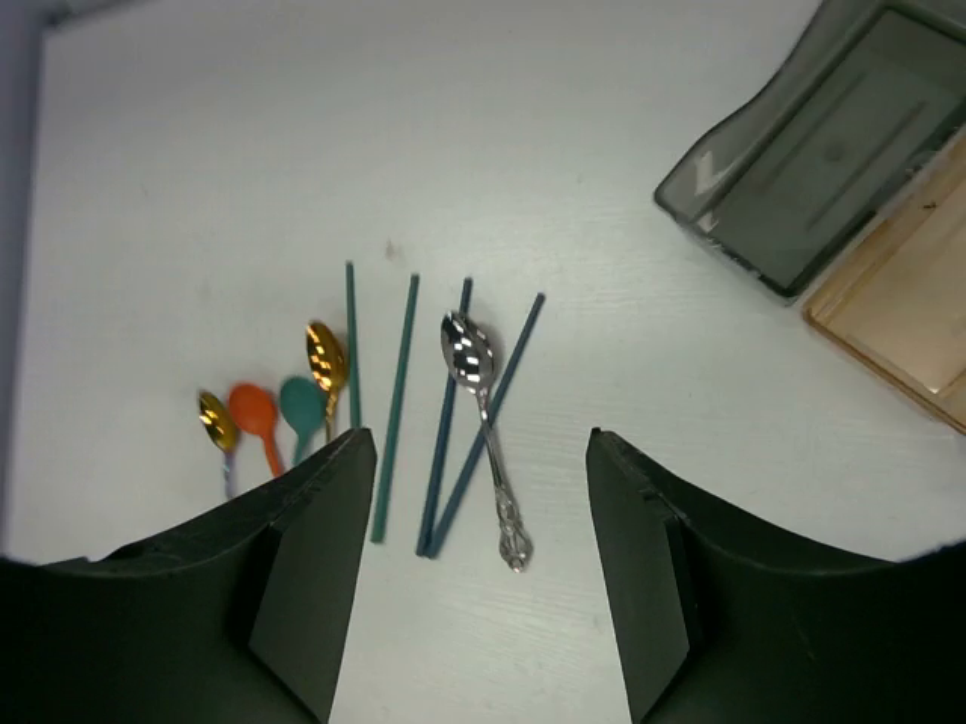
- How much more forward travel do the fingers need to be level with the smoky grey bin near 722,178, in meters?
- 0.206 meters
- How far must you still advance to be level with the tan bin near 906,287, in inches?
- 5.2 inches
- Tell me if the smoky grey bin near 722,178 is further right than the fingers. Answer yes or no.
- Yes
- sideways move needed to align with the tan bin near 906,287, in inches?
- Right 8.2 inches
